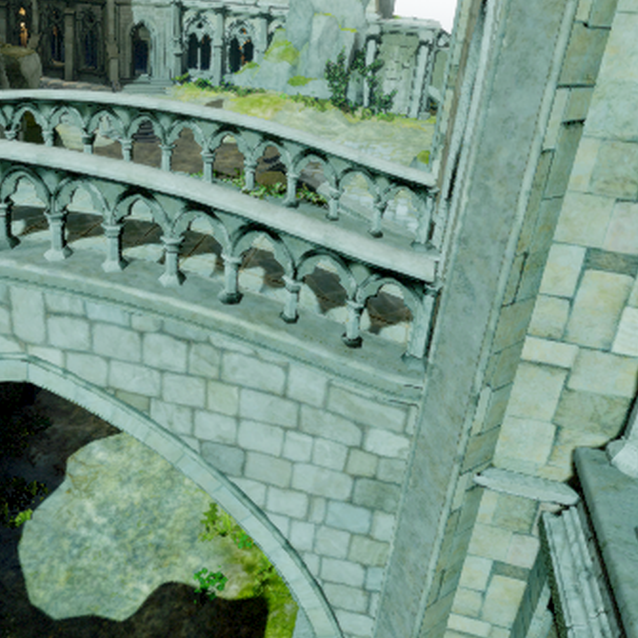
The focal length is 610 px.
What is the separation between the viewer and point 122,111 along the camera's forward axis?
8.87 metres

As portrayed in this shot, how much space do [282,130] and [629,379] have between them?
5.39m

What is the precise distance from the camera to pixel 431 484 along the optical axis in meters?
6.32

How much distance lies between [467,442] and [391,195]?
424cm

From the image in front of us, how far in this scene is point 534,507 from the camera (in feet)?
21.7

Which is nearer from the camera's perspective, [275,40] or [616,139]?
[616,139]

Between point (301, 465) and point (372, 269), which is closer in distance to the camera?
point (372, 269)

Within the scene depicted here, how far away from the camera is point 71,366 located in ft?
23.4

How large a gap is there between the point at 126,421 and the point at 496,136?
17.3 feet

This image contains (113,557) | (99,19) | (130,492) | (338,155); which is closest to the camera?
(338,155)

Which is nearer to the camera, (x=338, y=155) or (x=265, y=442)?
(x=265, y=442)

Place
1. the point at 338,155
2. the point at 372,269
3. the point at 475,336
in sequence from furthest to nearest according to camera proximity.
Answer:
the point at 338,155 → the point at 372,269 → the point at 475,336

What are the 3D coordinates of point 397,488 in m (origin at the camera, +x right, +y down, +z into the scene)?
(0.84, 1.79, 7.17)

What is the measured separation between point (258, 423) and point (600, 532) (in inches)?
136

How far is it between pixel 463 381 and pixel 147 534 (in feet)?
29.0

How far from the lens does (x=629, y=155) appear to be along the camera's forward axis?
4.74 m

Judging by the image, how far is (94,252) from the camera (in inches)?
270

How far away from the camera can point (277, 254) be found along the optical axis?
20.4ft

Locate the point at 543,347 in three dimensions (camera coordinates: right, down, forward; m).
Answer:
(2.01, 0.21, 5.70)

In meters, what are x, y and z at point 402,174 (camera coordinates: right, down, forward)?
(1.19, -2.10, 8.52)

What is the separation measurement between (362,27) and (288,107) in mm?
7792

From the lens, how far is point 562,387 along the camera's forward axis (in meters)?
5.88

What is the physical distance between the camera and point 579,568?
5.85 meters
